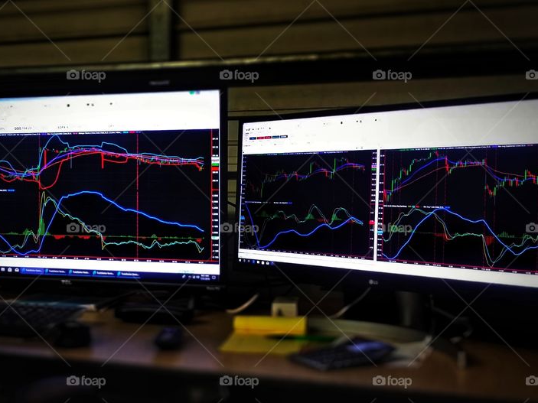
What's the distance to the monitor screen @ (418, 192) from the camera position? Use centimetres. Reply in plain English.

I'd say 108 cm.

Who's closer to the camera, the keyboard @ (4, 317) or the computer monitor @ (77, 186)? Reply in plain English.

The nearer one is the keyboard.

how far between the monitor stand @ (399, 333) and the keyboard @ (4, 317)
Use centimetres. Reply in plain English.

~65 cm

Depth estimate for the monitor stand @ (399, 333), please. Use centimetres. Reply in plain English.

Its depth is about 106 cm.

